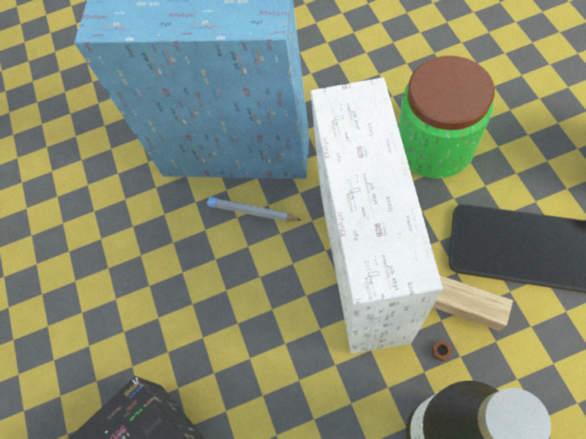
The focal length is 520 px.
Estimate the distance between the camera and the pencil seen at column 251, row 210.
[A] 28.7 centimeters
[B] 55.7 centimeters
B
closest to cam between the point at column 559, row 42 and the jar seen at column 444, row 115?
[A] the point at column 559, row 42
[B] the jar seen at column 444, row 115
B
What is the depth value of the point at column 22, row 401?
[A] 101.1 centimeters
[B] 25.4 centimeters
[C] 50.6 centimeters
C
